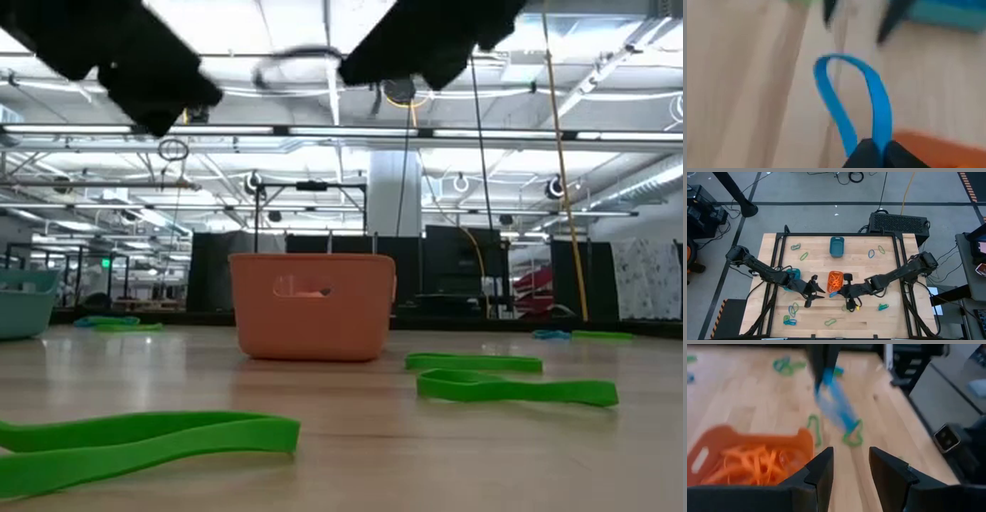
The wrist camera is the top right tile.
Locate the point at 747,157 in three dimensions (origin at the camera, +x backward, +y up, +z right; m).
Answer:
(-0.263, -0.062, -0.074)

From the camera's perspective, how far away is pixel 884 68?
1.117ft

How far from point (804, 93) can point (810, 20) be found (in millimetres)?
100

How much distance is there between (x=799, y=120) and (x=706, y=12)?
0.17m

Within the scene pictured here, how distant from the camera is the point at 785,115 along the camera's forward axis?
29.1 centimetres

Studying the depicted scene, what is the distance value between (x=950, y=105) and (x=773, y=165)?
7.43 inches

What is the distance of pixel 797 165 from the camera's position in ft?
0.87

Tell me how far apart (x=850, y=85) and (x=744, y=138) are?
0.376ft

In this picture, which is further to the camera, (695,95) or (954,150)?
(695,95)

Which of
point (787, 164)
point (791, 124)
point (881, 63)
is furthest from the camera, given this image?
point (881, 63)

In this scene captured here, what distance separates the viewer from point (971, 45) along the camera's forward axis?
1.249 ft

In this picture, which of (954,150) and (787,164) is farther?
(787,164)

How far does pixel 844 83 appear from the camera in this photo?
0.32 meters

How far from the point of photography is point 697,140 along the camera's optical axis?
0.874ft

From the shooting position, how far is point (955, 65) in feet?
1.17

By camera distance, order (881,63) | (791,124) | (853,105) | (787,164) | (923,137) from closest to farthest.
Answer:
(923,137), (787,164), (791,124), (853,105), (881,63)

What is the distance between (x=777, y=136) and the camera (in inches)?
10.95

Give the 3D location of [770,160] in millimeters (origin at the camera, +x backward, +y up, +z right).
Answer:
(-264, -65, -55)

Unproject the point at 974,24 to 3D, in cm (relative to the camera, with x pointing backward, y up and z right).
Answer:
(-38.0, 7.3, 17.0)

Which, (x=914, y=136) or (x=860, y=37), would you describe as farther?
(x=860, y=37)

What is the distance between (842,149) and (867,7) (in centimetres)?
19.5

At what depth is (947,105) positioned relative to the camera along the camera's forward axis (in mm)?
322

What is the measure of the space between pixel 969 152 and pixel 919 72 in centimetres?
12.7
